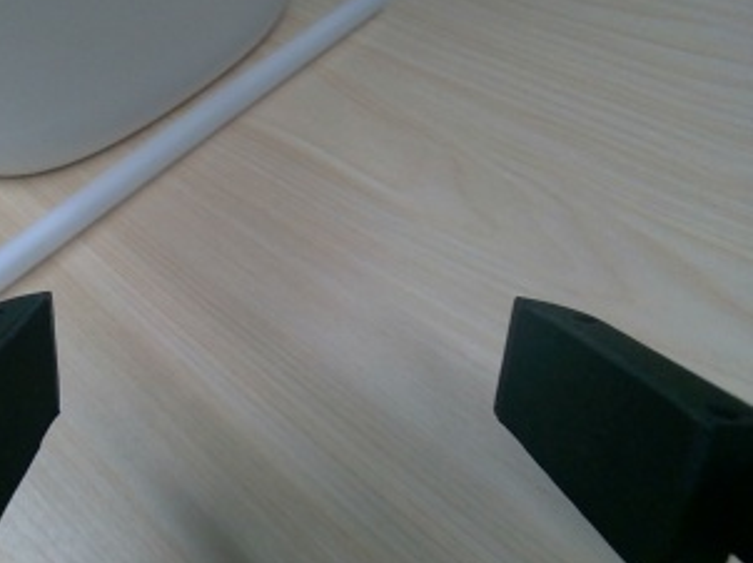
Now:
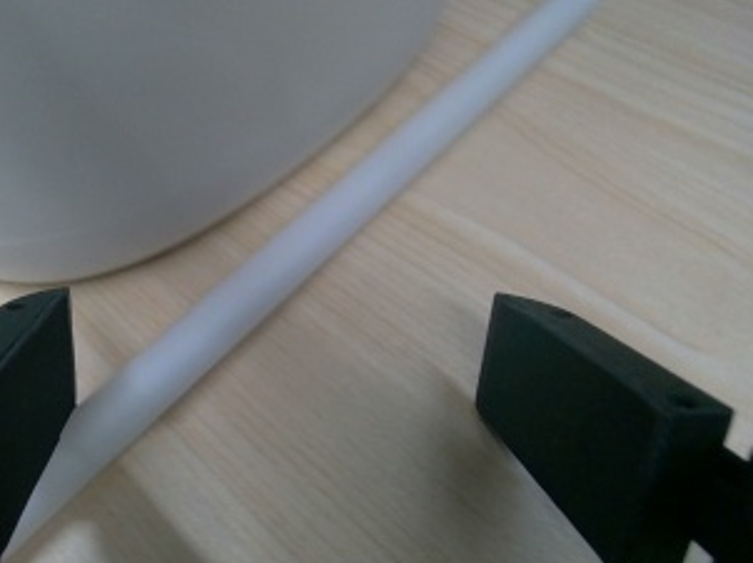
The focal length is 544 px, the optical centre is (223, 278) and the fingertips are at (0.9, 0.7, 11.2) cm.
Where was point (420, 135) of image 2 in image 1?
[253, 80]
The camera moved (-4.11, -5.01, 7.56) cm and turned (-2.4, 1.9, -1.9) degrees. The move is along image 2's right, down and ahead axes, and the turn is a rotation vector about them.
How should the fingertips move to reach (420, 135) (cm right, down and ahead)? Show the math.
Match in image 1: (253, 80)
Lens distortion: small
Without the rotation = (253, 80) rotated by (2.4, -1.9, 1.9) degrees = (242, 55)
Shift in x = 242 - 420 = -178 px
Pixels from centre = 242 - 223 = 19 px
Depth = (focal length × move right - pixels from centre × move ahead) / shift = (544 × (-4.11) - 19 × 7.56) / (-178) = (-2235.84 - 143.64) / (-178) = -2379.48 / (-178) = 13.4 cm
Right of the camera = (x - centre x) × depth / focal length = (420 - 223) × 13.4 / 544 = 4.9 cm
Down from the camera = (y - centre y) × depth / focal length = (135 - 278) × 13.4 / 544 = -3.5 cm
From the fingertips = (right, down, depth) - fingertips = (4.9, -3.5, 13.4) - (0.9, 0.7, 11.2) = (4.0, -4.2, 2.2) cm
Between the fingers? no
